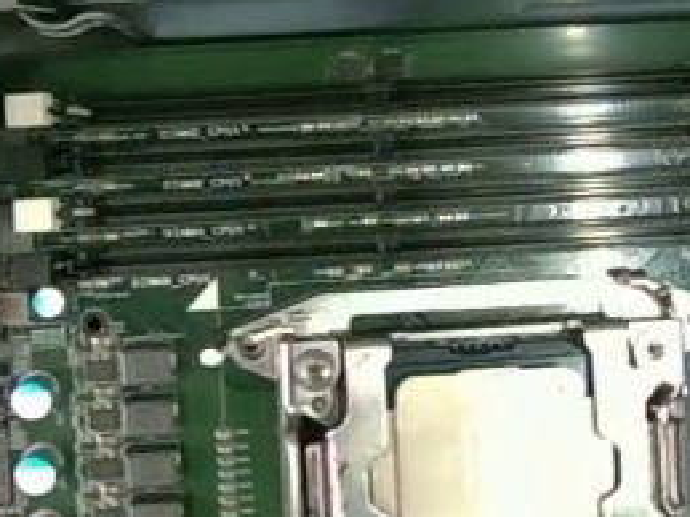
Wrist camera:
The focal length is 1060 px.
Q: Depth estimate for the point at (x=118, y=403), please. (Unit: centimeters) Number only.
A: 21.5
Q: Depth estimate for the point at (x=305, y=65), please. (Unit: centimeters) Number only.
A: 21.6
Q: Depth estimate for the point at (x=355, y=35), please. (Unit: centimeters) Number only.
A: 21.4
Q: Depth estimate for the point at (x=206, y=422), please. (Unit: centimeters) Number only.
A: 21.9
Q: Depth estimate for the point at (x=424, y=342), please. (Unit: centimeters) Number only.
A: 22.0
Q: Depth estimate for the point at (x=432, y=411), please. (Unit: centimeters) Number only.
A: 21.7
